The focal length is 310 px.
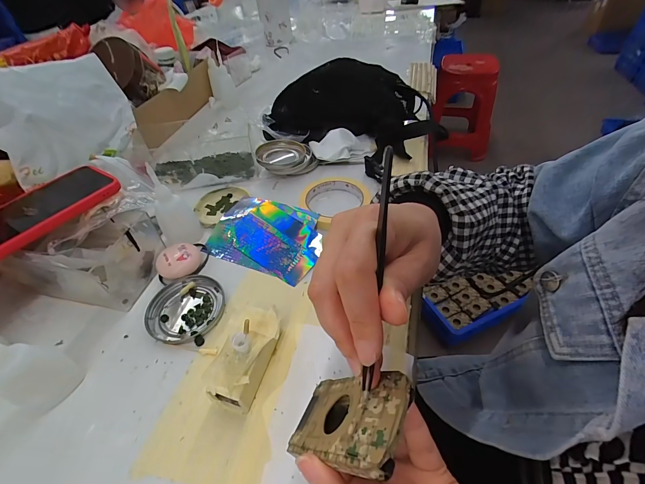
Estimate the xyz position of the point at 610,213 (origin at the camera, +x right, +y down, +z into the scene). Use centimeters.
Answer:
(21.7, -2.2, 23.1)

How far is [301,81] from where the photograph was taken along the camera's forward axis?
0.60 metres

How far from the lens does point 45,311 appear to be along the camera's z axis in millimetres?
340

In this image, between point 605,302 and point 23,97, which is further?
point 23,97

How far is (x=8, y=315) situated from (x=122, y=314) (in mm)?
127

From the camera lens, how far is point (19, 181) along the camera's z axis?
1.227ft

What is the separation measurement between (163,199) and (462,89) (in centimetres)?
186.3

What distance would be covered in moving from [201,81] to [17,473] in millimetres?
715

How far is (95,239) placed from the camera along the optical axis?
1.250ft

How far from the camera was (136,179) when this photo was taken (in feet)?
1.30

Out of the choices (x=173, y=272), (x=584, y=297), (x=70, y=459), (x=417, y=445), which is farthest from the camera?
(x=173, y=272)

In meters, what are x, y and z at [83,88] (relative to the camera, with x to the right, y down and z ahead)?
(-0.326, -0.210, 0.421)

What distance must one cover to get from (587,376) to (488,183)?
174 millimetres

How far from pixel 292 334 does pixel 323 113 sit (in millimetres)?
409

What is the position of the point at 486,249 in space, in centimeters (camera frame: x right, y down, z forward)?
(14.4, 0.6, 27.0)

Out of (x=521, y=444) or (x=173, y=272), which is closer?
(x=521, y=444)

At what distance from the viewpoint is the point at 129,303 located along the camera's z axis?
0.34 m

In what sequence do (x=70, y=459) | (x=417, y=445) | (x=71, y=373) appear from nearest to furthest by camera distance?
1. (x=417, y=445)
2. (x=70, y=459)
3. (x=71, y=373)

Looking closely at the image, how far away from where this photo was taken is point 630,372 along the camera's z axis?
151mm

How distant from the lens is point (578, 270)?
22.2 centimetres

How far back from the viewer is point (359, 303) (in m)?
0.14

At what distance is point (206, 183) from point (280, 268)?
0.22m
